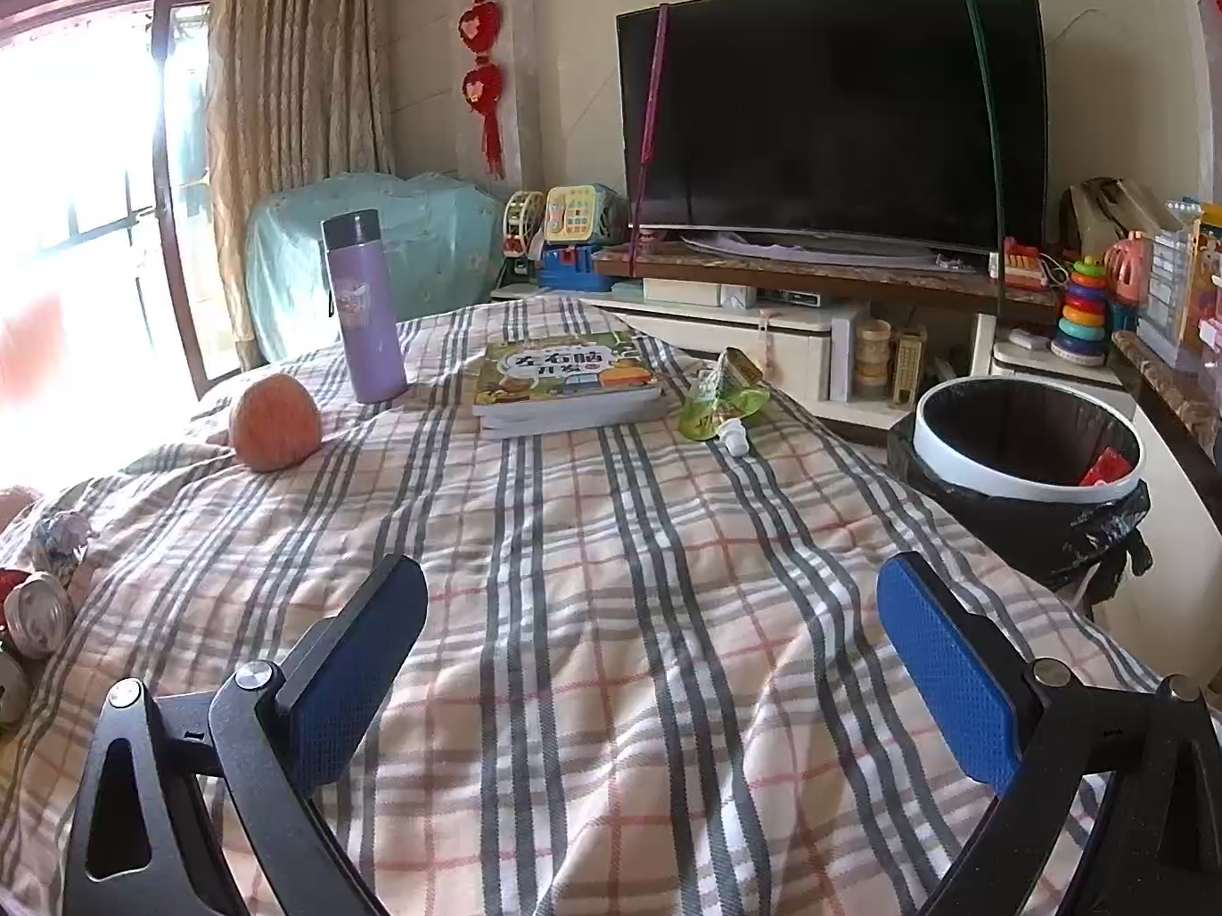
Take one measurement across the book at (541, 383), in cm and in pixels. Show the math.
Actual span ≈ 15.7 cm
Opposite edges: (475, 390), (653, 374)
Apparent span = √((653 - 475)² + (390 - 374)²) = 179 px
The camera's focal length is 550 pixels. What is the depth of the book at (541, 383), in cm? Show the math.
Distance from the camera = focal length × actual span / apparent span = 550 × 15.7 / 179 = 48.2 cm
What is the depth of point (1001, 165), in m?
1.017
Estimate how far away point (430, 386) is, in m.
0.530
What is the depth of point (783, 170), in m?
1.356
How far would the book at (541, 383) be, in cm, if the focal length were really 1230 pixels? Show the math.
Distance from the camera = focal length × actual span / apparent span = 1230 × 15.7 / 179 = 107.9 cm
